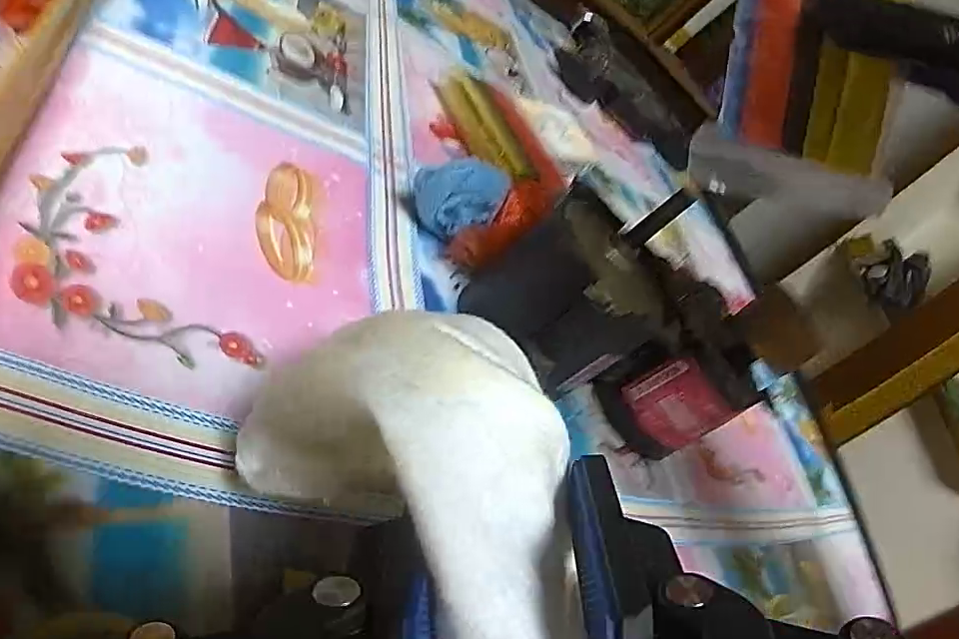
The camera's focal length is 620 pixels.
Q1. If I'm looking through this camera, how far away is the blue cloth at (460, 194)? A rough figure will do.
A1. The blue cloth at (460, 194) sits about 0.24 m away.

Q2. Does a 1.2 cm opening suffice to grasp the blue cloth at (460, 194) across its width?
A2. no

